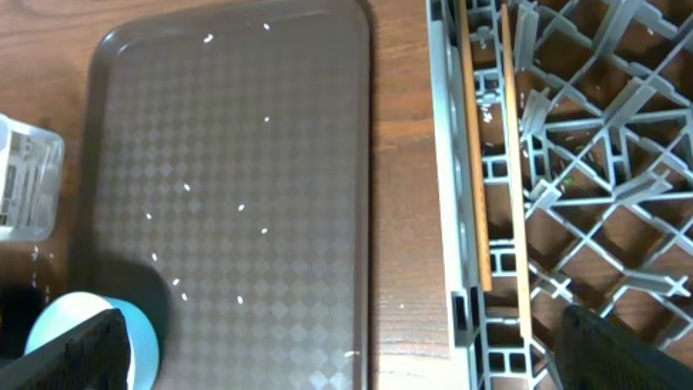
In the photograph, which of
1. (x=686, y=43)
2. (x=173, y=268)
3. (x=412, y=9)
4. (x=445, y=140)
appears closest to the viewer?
(x=445, y=140)

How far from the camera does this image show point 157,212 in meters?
0.44

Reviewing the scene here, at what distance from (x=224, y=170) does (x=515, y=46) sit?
0.860ft

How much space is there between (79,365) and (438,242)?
0.984ft

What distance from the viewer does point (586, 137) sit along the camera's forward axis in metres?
0.32

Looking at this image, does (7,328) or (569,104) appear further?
(7,328)

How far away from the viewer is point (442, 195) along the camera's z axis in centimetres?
26.1

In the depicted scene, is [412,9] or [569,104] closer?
[569,104]

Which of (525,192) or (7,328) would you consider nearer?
(525,192)

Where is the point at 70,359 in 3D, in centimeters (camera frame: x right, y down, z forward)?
(-4.6, 2.8, 7.8)

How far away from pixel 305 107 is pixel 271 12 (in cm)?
10.3

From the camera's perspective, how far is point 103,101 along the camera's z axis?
473 millimetres

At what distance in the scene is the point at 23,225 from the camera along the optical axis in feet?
1.44

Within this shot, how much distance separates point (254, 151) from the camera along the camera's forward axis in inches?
16.22

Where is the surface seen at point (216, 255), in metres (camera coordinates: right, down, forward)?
(-0.115, 0.053, 0.411)

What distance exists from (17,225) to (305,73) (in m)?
0.31

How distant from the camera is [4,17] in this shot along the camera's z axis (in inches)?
21.39

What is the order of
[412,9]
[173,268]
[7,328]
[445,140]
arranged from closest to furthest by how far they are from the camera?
[445,140], [412,9], [173,268], [7,328]

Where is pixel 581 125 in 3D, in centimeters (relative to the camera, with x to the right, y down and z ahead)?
(16.4, -4.8, 32.0)

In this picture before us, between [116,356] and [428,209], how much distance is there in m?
0.29

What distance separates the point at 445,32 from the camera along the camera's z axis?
27.9 cm

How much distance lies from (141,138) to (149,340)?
0.19m

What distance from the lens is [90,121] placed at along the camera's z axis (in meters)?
0.47
